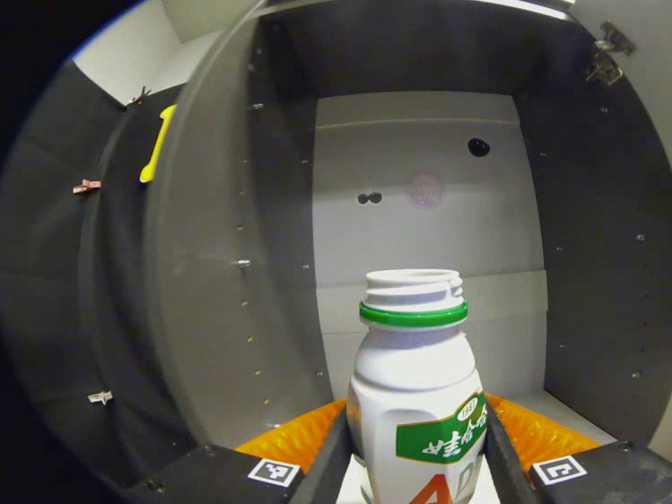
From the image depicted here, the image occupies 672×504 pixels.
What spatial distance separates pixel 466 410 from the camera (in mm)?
79

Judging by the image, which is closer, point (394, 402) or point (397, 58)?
point (394, 402)

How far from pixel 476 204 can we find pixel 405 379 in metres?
0.387

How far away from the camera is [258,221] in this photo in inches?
10.09

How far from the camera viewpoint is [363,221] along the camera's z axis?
424 millimetres

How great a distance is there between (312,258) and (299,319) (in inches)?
4.71

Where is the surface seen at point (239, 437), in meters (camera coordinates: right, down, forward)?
(-0.081, 0.142, 0.156)

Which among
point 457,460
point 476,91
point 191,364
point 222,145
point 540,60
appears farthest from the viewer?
point 476,91

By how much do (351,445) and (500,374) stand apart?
374 mm

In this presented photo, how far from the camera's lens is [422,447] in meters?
0.076

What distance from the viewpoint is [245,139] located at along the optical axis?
0.732 ft

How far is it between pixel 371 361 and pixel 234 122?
217 millimetres

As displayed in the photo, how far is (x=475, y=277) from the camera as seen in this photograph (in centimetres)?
37.9

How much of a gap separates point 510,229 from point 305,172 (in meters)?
0.326

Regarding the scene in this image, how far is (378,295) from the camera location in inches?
3.81

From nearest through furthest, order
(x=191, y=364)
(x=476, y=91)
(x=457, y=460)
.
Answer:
(x=457, y=460) < (x=191, y=364) < (x=476, y=91)

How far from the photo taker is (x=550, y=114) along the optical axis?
282 millimetres

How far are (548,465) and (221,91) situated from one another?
0.288 meters

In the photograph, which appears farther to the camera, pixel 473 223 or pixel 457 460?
pixel 473 223

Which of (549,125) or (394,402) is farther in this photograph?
(549,125)

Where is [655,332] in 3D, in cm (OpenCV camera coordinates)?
(27.8, 8.3, 12.4)

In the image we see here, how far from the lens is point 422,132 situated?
423 mm

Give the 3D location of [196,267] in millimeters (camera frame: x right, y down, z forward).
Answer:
(-86, 9, 161)
